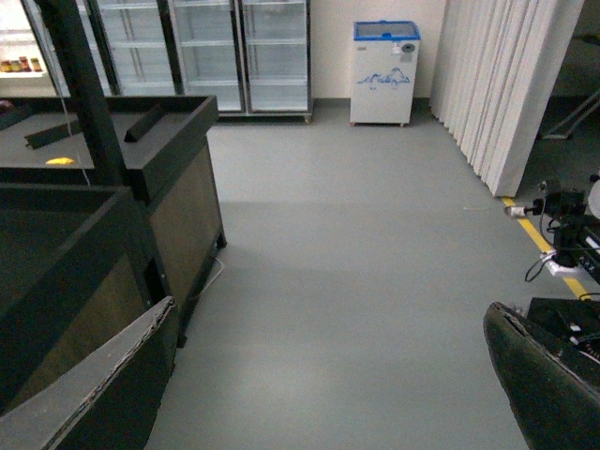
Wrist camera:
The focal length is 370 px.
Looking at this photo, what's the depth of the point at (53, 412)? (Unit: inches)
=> 2.4 inches
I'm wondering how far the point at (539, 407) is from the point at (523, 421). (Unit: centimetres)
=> 0.8 centimetres
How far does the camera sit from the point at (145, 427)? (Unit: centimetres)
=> 8.4 centimetres
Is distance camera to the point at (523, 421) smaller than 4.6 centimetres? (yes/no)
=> no
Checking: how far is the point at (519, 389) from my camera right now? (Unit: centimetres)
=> 8.5 centimetres
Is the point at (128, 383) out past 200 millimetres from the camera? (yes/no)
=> no
